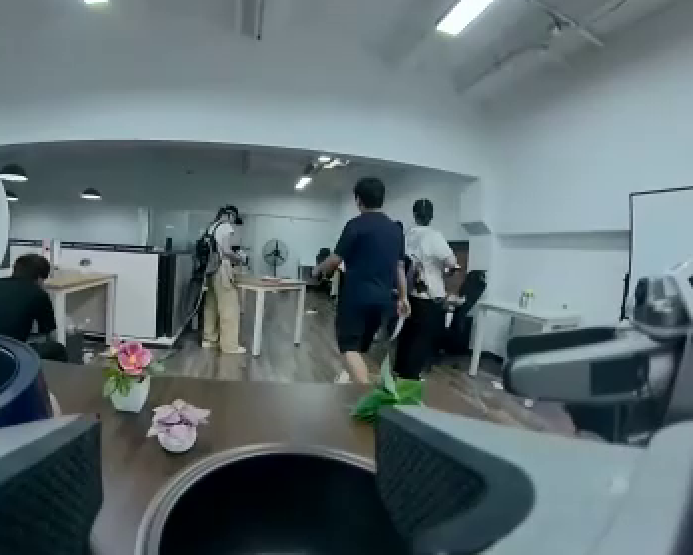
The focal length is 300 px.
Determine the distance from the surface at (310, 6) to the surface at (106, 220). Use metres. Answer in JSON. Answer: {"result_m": 4.38}
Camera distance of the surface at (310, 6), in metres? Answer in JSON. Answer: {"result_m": 2.31}
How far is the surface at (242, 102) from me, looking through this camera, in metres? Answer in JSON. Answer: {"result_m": 2.58}
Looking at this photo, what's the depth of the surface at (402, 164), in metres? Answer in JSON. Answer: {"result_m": 3.25}
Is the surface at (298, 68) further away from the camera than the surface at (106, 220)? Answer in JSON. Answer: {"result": false}
